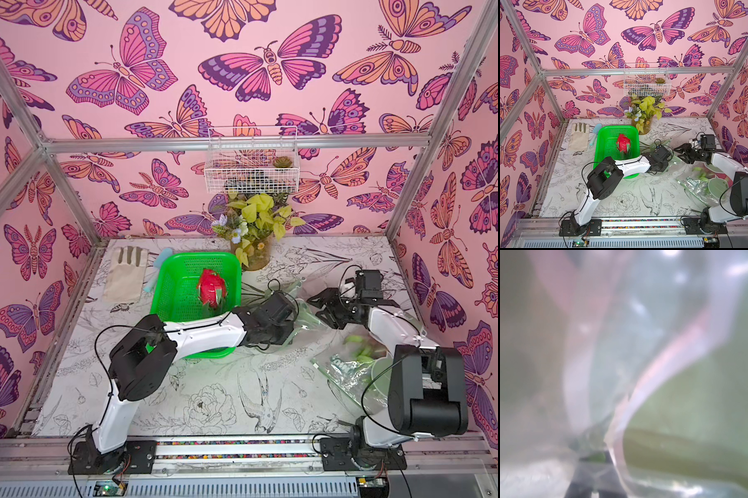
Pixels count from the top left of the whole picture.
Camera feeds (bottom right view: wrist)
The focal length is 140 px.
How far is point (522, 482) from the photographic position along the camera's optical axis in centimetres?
9.3

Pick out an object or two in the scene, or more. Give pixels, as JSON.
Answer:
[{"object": "pink zip strip", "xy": [660, 372]}]

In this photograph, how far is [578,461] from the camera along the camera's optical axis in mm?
72

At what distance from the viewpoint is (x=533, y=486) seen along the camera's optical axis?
0.311ft

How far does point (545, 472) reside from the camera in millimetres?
101

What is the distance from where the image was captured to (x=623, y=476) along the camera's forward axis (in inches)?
5.43

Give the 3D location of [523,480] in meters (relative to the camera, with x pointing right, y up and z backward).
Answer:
(-0.076, -0.076, -0.093)

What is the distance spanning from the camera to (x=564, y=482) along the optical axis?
0.10 meters

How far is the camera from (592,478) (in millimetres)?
64

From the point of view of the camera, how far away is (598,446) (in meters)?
0.12
